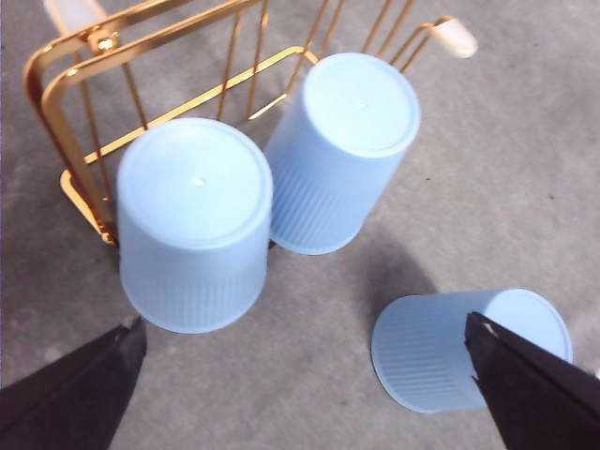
Input: Figure out whether point (x=84, y=150) or point (x=138, y=268) is nearer the camera.
A. point (x=138, y=268)
B. point (x=84, y=150)
Output: A
Input: What distance separates point (x=358, y=37) from the camera?
A. 29.0 inches
B. 9.2 inches
C. 16.3 inches
D. 51.6 inches
Output: C
Input: From where this photo was taken, how far away is point (x=209, y=158)?
A. 6.6 inches
B. 3.7 inches
Output: A
Input: Where along the depth axis is point (x=426, y=305), counting from the camera?
A. 5.3 inches
B. 24.3 inches
C. 11.3 inches
Output: C
Input: Out of point (x=98, y=66) and point (x=188, y=415), which one is the farther away?
A. point (x=188, y=415)
B. point (x=98, y=66)
Output: A
